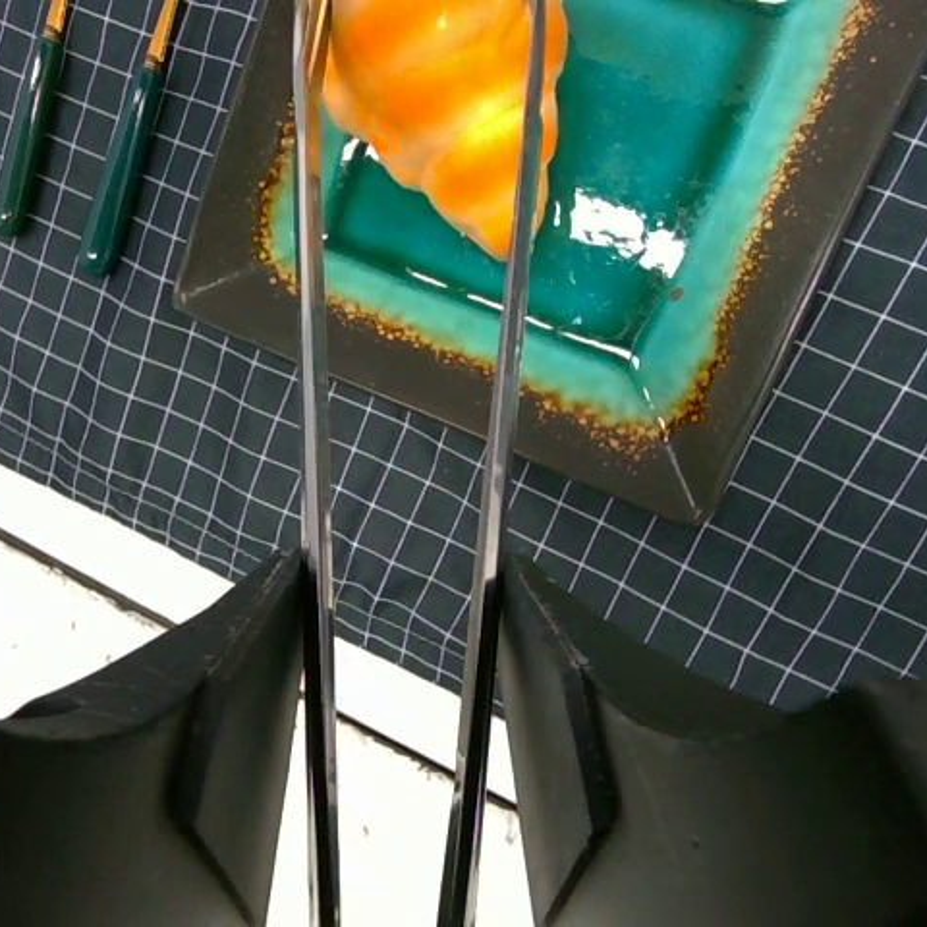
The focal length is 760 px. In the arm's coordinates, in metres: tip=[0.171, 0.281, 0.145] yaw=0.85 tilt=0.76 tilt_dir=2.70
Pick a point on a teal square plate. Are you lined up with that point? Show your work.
Teal square plate: at (725, 124)
Going straight down, the gripper lands at: (503, 469)
Error right in the image ≈ 0.073 m
Error up in the image ≈ 0.114 m
Image right, in the arm's axes = (cos(yaw), sin(yaw)) = (cos(0.85), sin(0.85)) = (0.660, 0.751)
Image up, in the arm's axes = (-sin(yaw), cos(yaw)) = (-0.751, 0.660)
Move = error right × image right + error up × image up = 0.073 × (0.660, 0.751) + 0.114 × (-0.751, 0.660) = (-0.037, 0.130) m
New position = tip + move = (0.171, 0.281) + (-0.037, 0.130) = (0.134, 0.411) m
Length of the move = √((-0.037)² + 0.130²) = 0.135 m
Lined up (within 0.02 m)? 0.135 ≥ 0.02, so no
